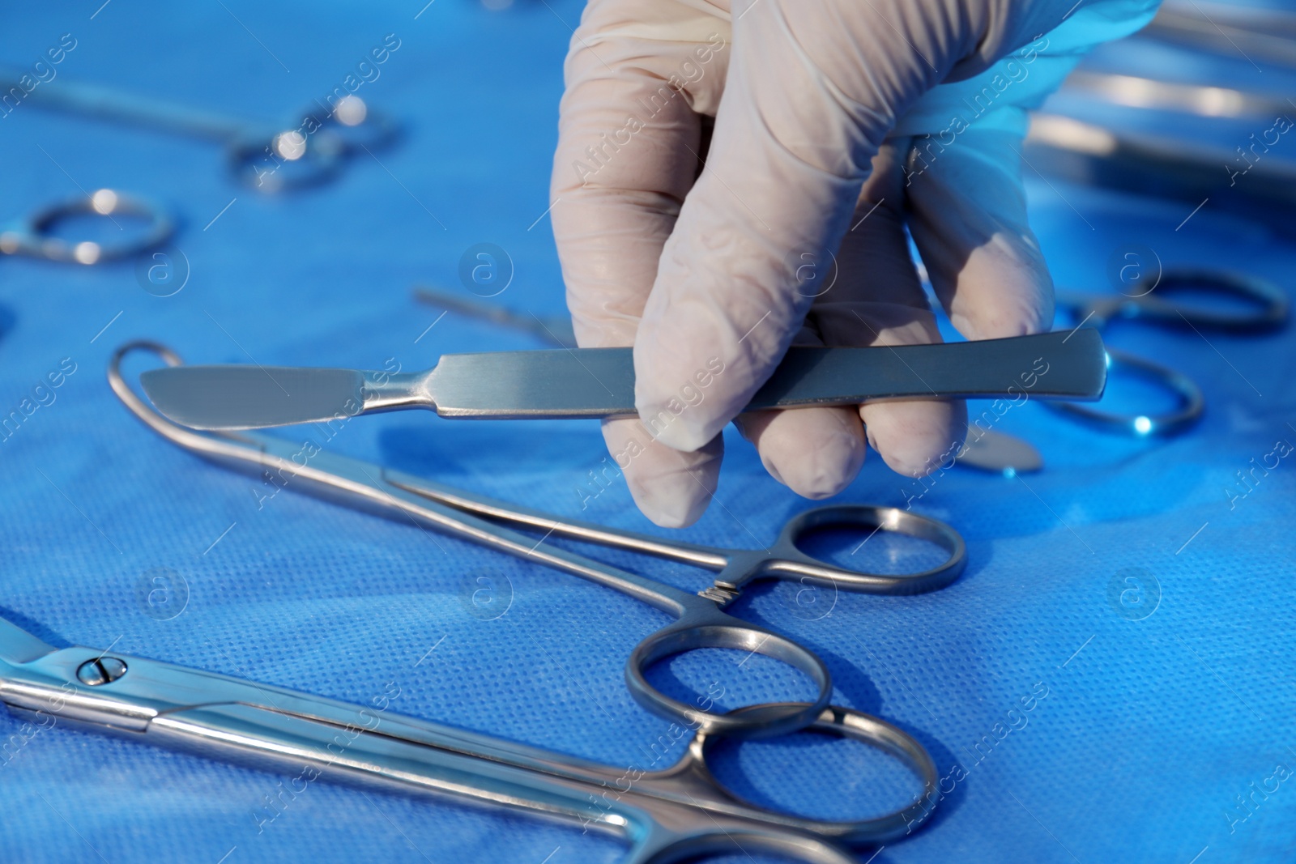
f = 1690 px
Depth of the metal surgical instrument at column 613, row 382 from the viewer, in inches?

11.2 in

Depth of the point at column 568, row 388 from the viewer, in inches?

11.1 in

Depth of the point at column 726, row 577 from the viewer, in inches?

11.4 in

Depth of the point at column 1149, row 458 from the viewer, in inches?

13.3 in

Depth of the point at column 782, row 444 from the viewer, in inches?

11.3 in

